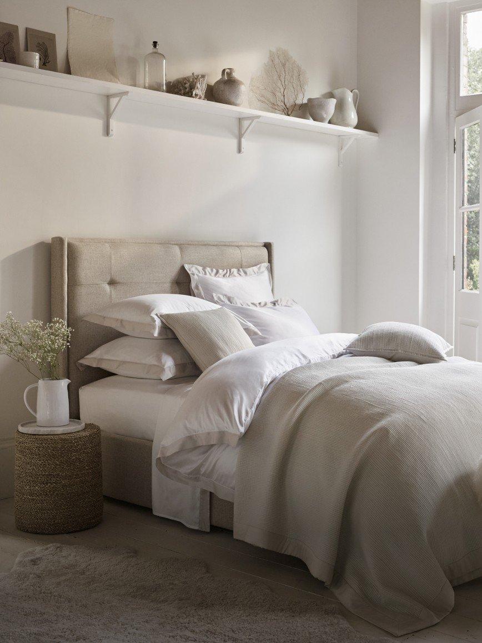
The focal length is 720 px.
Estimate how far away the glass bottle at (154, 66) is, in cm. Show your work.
Endpoints: (154, 40), (154, 91)
True size ≈ 24.6 cm
Size in pixels = 91 - 40 = 51 px
Distance = focal length · true size / size in pixels = 720 · 24.6 / 51 = 347.3 cm
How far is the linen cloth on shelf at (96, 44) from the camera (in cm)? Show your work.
Endpoints: (68, 7), (118, 82)
True size ≈ 41.8 cm
Size in pixels = √((118 - 68)² + (82 - 7)²) = 90 px
Distance = focal length · true size / size in pixels = 720 · 41.8 / 90 = 334.4 cm
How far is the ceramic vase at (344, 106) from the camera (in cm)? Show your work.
Endpoints: (344, 87), (344, 127)
True size ≈ 25.6 cm
Size in pixels = 127 - 87 = 40 px
Distance = focal length · true size / size in pixels = 720 · 25.6 / 40 = 460.8 cm
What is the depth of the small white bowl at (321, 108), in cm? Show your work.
Endpoints: (306, 104), (335, 104)
True size ≈ 18.2 cm
Size in pixels = 335 - 306 = 29 px
Distance = focal length · true size / size in pixels = 720 · 18.2 / 29 = 451.9 cm
